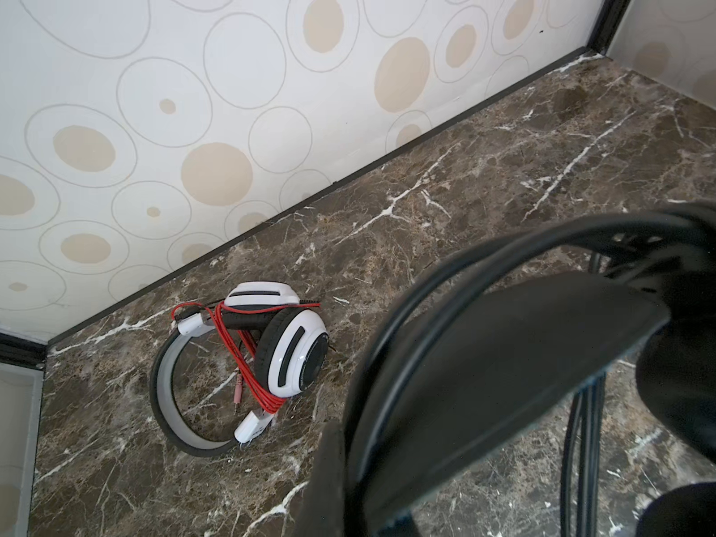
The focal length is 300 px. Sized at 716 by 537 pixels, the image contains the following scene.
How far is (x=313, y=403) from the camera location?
37.8cm

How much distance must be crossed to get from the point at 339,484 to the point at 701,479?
40.9cm

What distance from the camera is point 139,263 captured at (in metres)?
0.509

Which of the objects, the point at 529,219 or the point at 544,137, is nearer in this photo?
the point at 529,219

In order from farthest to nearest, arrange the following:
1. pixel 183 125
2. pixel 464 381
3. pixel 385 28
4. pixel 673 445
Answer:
1. pixel 385 28
2. pixel 183 125
3. pixel 673 445
4. pixel 464 381

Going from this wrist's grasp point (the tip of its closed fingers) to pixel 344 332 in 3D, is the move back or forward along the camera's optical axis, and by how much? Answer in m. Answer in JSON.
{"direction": "forward", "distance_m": 0.319}

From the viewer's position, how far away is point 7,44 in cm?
28.1

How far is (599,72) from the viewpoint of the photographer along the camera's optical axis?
547 mm

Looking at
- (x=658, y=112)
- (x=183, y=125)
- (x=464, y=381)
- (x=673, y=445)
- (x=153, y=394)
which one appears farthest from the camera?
(x=658, y=112)

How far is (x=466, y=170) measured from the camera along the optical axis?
1.644 ft

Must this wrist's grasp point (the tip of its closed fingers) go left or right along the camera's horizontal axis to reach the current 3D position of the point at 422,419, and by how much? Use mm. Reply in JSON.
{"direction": "right", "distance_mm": 17}

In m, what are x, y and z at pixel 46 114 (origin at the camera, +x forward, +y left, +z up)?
(0.328, 0.347, 0.160)

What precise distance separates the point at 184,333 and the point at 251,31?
1.179 feet

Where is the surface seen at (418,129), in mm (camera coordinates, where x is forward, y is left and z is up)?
(582, -116, 250)

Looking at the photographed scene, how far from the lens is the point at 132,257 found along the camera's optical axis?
19.58 inches

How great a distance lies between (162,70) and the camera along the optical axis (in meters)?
0.349

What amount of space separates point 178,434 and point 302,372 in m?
0.182

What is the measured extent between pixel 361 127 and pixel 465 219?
236mm

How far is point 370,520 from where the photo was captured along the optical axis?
58mm

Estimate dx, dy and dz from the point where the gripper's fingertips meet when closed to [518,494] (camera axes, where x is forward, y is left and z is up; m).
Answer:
(0.206, -0.161, -0.158)

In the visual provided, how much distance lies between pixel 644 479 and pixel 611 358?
35.2 cm

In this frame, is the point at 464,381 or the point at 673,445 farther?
the point at 673,445

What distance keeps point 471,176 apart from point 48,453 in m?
0.731

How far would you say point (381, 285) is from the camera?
434mm

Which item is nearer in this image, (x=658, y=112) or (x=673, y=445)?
(x=673, y=445)

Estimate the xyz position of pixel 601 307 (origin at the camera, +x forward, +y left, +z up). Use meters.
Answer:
(0.080, -0.064, -0.010)

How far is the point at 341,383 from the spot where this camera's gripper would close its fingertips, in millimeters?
301
